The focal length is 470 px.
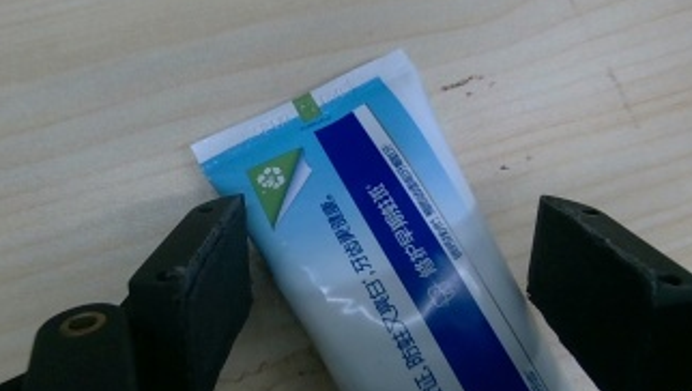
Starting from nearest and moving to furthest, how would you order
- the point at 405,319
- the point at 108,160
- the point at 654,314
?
1. the point at 654,314
2. the point at 405,319
3. the point at 108,160

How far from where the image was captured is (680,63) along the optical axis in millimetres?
133

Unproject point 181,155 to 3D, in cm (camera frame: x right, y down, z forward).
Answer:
(-4.2, -1.0, 11.9)

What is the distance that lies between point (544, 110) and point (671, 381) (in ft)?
0.259

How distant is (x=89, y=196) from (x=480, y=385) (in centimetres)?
10.2

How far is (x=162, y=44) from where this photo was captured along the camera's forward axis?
126 millimetres

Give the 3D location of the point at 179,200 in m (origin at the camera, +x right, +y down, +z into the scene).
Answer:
(-0.042, 0.001, 0.117)

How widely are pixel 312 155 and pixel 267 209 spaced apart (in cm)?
1.6

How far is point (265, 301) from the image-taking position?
0.370 feet

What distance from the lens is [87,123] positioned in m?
0.120

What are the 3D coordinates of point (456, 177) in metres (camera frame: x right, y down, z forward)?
(0.025, -0.004, 0.106)

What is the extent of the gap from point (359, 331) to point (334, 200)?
0.093 feet

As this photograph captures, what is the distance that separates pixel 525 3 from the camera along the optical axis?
0.134 metres

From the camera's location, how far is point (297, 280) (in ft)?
0.329

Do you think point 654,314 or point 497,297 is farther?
point 497,297

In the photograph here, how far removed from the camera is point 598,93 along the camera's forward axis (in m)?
0.129

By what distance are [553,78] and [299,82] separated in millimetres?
71

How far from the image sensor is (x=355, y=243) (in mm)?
100

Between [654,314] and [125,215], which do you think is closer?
[654,314]

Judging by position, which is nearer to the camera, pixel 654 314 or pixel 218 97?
pixel 654 314

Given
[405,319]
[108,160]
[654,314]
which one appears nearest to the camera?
[654,314]

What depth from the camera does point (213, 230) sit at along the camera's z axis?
0.076m

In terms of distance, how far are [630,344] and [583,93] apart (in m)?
0.082
